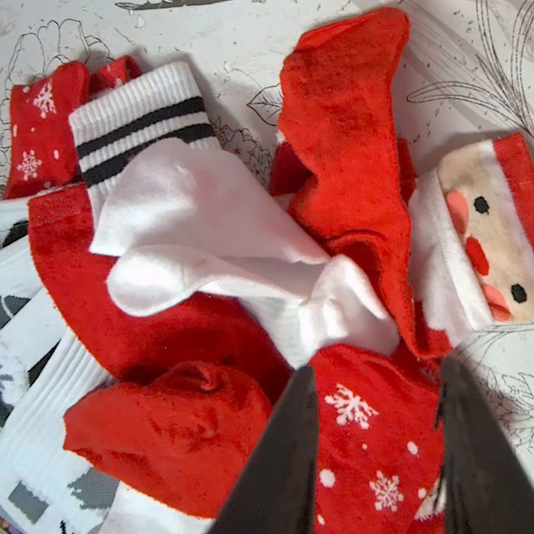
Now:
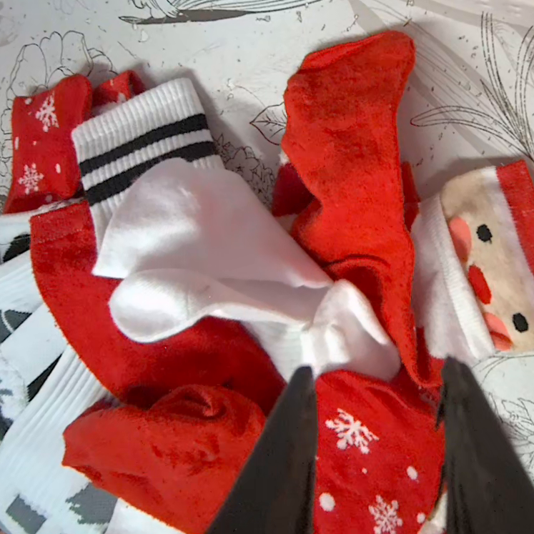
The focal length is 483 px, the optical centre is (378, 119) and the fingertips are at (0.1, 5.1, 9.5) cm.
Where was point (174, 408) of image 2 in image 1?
[172, 384]
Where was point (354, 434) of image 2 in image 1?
[353, 409]
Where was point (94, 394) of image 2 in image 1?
[95, 378]
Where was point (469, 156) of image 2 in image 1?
[466, 131]
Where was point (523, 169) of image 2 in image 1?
[520, 142]
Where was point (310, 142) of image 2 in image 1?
[306, 118]
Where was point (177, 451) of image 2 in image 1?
[176, 427]
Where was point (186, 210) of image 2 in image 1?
[183, 187]
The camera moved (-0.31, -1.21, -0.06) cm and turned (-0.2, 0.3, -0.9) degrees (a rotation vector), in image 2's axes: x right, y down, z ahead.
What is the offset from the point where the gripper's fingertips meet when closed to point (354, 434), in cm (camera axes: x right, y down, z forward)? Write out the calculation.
In image 1: (353, 409)
Lens distortion: small, but non-square pixels can throw off triangulation
Depth ≈ 22.4 cm
Right of the camera ≈ -1.1 cm
Down from the camera ≈ 13.6 cm
From the fingertips = (right, down, depth) - fingertips = (-1.1, 13.6, 22.4) - (0.1, 5.1, 9.5) = (-1.2, 8.5, 12.9) cm
Between the fingers? no
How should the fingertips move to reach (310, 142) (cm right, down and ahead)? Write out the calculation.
In image 1: (306, 118)
Lens distortion: small, but non-square pixels can throw off triangulation
Depth ≈ 23.5 cm
Right of the camera = (x - centre x) * depth / focal length = (310 - 378) * 23.5 / 483 = -3.3 cm
Down from the camera = (y - centre y) * depth / focal length = (142 - 119) * 23.5 / 483 = 1.1 cm
From the fingertips = (right, down, depth) - fingertips = (-3.3, 1.1, 23.5) - (0.1, 5.1, 9.5) = (-3.4, -4.0, 14.0) cm
Between the fingers? no
